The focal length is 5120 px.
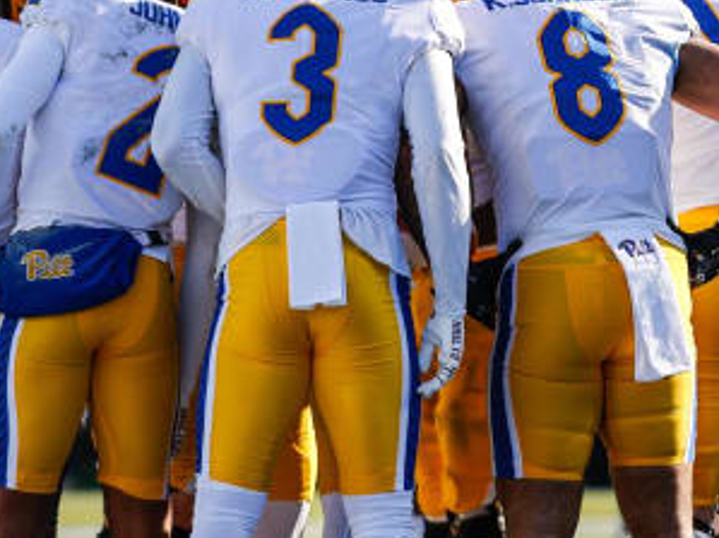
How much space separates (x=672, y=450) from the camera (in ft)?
39.2

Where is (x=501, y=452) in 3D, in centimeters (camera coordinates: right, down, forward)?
(33, 43, 1190)

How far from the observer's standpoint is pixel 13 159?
476 inches

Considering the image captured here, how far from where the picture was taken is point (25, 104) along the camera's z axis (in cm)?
1203

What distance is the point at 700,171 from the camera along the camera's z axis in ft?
43.5

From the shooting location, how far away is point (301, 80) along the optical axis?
11715 millimetres

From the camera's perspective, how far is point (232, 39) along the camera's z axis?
11832 millimetres

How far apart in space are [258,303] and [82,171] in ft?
3.00

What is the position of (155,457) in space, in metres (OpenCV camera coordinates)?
(-0.49, 0.45, 12.30)

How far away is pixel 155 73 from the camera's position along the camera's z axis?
1251cm

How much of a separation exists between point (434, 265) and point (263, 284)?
1.35 ft

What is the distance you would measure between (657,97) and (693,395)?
2.36ft

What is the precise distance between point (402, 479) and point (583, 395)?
1.75ft

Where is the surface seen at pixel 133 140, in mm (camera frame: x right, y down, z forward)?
(-548, -312, 12405)

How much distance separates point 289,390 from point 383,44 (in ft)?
2.70

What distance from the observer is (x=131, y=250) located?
1221 centimetres

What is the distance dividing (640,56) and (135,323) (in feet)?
4.47

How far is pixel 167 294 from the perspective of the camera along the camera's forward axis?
1241cm
